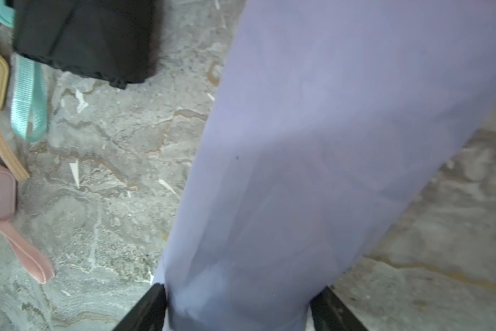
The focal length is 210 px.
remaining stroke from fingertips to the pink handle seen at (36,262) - 6.8 centimetres
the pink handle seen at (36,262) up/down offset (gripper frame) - Down by 5.6 centimetres
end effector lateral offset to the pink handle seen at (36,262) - Left by 17.9 centimetres
